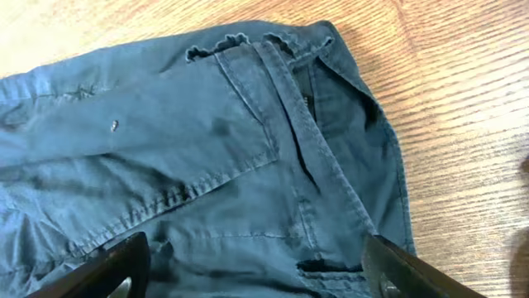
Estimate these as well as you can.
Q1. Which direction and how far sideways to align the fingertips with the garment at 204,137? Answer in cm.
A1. 2.8 centimetres to the left

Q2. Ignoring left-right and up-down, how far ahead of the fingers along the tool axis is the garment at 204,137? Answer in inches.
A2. 1.9 inches

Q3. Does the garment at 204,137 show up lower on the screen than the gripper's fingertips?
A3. no

